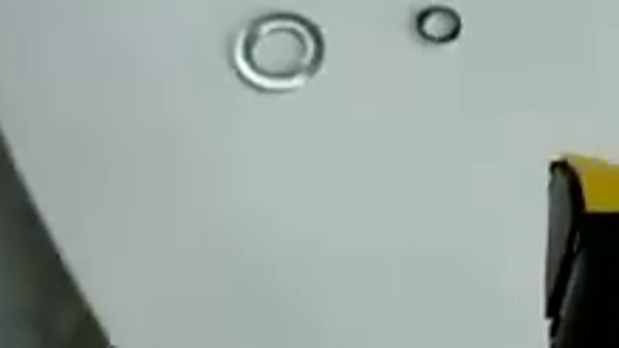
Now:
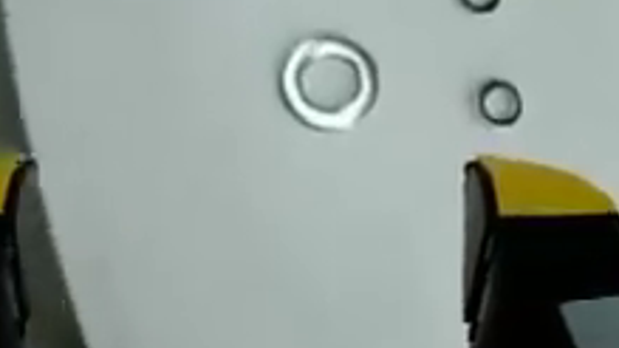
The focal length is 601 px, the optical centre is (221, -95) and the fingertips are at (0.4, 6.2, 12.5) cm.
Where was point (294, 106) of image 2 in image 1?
[249, 78]
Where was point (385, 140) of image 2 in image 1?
[340, 88]
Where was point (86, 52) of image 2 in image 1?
[55, 83]
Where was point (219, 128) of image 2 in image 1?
[187, 114]
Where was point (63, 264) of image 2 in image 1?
[72, 273]
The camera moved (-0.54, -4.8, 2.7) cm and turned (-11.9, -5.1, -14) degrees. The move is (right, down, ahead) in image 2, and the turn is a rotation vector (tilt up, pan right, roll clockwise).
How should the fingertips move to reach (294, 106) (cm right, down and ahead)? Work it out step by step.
Same point in image 1: (249, 78)
Lens distortion: small
With the camera's turn undone = (249, 78) rotated by (11.9, 5.1, 14) degrees = (274, -42)
Shift in y = -42 - 106 = -148 px
Pixels from centre = -42 - (-95) = 53 px
Depth = (focal length * move down - pixels from centre * move ahead) / shift = (601 * (-4.8) - 53 * 2.7) / (-148) = (-2884.8 - 143.1) / (-148) = -3027.9 / (-148) = 20.5 cm
Right of the camera ~ 2.6 cm
Down from the camera ~ 7.1 cm
From the fingertips = (right, down, depth) - fingertips = (2.6, 7.1, 20.5) - (0.4, 6.2, 12.5) = (2.2, 0.9, 8.0) cm
Between the fingers? no
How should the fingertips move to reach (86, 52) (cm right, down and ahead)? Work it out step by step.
Same point in image 1: (55, 83)
Lens distortion: large, but it has little effect on this depth
With the camera's turn undone = (55, 83) rotated by (11.9, 5.1, 14) degrees = (94, -84)
Shift in y = -84 - 52 = -136 px
Pixels from centre = -84 - (-95) = 11 px
Depth = (focal length * move down - pixels from centre * move ahead) / shift = (601 * (-4.8) - 11 * 2.7) / (-136) = (-2884.8 - 29.7) / (-136) = -2914.5 / (-136) = 21.4 cm
Right of the camera ~ -5.0 cm
Down from the camera ~ 5.4 cm
From the fingertips = (right, down, depth) - fingertips = (-5.0, 5.4, 21.4) - (0.4, 6.2, 12.5) = (-5.4, -0.8, 8.9) cm
Between the fingers? no
